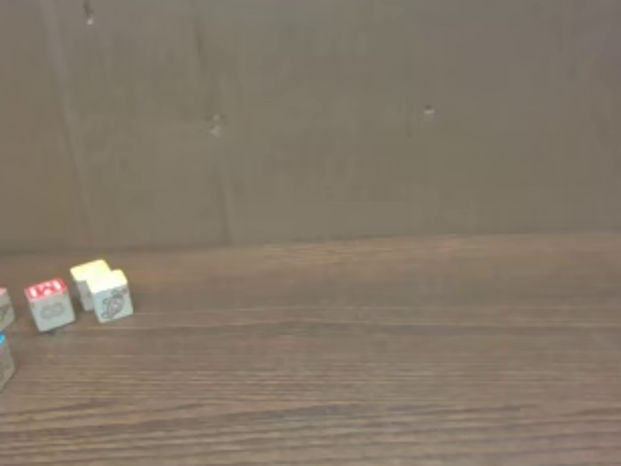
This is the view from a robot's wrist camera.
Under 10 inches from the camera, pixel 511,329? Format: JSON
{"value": false}
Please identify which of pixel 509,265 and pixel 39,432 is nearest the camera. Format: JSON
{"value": "pixel 39,432"}
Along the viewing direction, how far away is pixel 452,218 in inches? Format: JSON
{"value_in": 24.4}
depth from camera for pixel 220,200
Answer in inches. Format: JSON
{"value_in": 25.1}
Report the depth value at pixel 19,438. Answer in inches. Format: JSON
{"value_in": 15.5}
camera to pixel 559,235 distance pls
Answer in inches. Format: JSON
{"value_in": 23.8}
